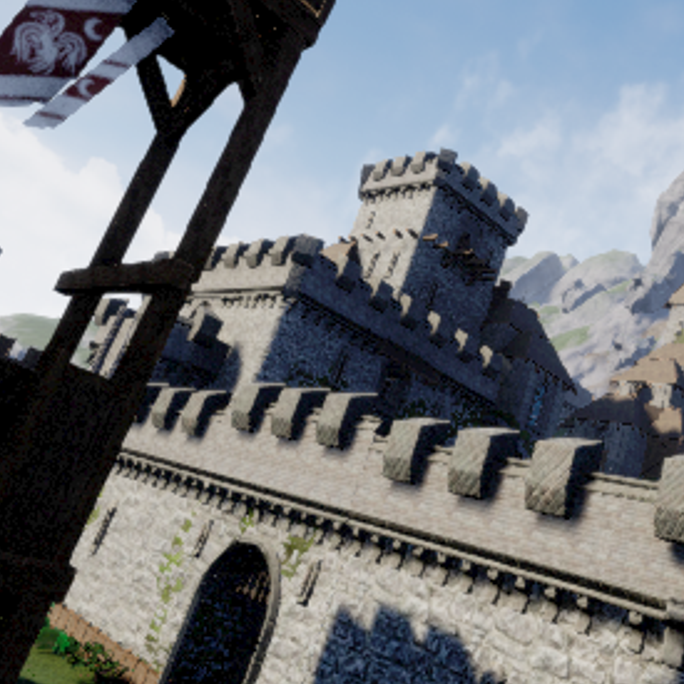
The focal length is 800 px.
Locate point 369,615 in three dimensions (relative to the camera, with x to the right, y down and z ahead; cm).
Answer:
(101, 827, 2525)

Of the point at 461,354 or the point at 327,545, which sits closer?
the point at 327,545

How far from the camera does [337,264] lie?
50960mm

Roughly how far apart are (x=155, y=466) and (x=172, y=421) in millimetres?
2113

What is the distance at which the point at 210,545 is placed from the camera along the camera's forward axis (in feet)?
109

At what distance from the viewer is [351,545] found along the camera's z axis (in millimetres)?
27094

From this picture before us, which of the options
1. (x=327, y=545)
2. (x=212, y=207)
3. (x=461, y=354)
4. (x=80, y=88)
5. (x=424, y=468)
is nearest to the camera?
(x=212, y=207)

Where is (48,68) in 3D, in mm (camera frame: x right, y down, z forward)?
(-4229, -4076, 12174)

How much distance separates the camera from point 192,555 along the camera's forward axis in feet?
111

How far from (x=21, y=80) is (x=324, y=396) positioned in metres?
20.9

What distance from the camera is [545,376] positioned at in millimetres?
63520

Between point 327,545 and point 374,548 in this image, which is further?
point 327,545

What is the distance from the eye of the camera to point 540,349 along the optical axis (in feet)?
213

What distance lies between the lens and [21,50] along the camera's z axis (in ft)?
39.2

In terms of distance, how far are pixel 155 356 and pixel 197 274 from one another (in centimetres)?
118

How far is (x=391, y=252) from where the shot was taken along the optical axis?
64993 millimetres

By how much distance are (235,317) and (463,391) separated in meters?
17.3

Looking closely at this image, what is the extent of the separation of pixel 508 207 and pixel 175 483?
1648 inches

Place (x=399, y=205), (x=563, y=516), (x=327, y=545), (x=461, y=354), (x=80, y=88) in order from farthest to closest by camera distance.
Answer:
(x=399, y=205) > (x=461, y=354) > (x=327, y=545) > (x=563, y=516) > (x=80, y=88)

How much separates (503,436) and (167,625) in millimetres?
17017

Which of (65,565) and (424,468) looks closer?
(65,565)

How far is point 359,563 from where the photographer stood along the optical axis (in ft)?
86.9

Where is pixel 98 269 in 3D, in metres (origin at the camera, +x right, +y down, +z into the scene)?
(-3.48, -1.12, 12.27)
